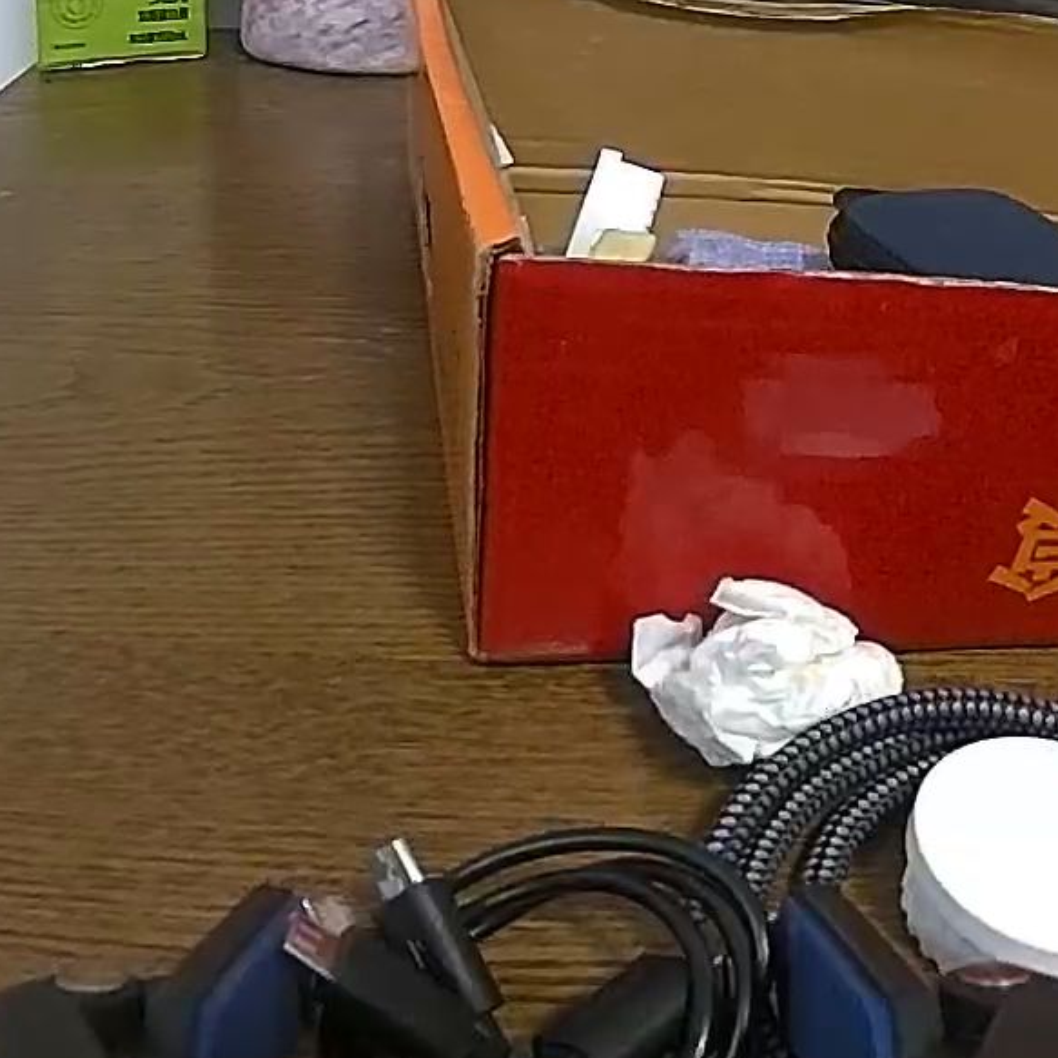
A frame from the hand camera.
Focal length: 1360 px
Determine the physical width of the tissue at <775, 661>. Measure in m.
~0.031 m
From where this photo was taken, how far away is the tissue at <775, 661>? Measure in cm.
~19.1 cm
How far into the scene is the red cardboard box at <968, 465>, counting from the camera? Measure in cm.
~20.4 cm
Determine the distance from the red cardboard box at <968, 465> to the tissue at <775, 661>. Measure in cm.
~4.6 cm
